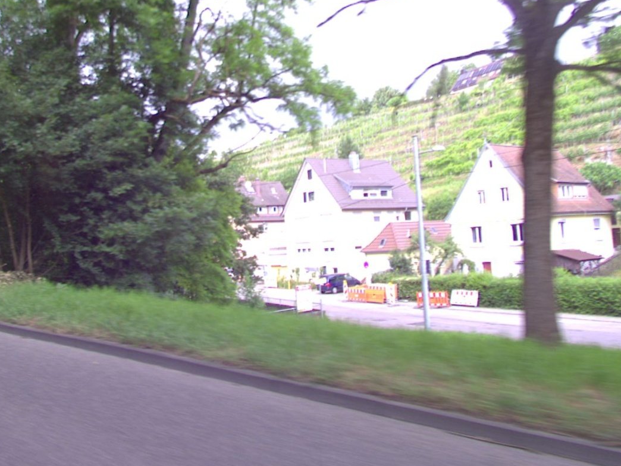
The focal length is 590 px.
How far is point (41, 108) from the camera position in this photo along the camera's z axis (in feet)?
39.6

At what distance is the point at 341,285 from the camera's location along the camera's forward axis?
54.1 m

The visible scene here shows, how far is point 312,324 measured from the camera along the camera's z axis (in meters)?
34.4

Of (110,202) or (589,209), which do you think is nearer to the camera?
(110,202)

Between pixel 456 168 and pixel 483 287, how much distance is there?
4532 centimetres

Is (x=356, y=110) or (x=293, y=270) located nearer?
(x=356, y=110)

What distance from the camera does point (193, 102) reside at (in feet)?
47.2

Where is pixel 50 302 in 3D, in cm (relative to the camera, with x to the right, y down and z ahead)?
(-392, 102, 862)

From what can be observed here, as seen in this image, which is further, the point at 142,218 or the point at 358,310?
the point at 358,310

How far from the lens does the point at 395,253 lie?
4717cm

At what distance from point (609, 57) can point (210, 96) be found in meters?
8.74

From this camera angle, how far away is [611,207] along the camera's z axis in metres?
48.2

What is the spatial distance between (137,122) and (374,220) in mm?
49291

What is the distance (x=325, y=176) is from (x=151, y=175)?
48.6 m

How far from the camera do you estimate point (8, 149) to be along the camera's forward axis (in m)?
13.3

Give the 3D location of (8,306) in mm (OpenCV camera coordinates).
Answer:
(-4615, 1091, 8634)

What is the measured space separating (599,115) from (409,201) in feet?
83.4

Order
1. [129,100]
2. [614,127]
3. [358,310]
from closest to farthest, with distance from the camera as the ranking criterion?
[129,100] < [358,310] < [614,127]

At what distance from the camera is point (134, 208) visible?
13302mm

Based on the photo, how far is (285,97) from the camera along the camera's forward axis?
19496 millimetres

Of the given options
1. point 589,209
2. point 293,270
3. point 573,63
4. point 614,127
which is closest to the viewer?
point 573,63

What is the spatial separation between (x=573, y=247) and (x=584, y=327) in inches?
637

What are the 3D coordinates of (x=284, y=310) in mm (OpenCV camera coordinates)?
(-1853, 4986, 39654)
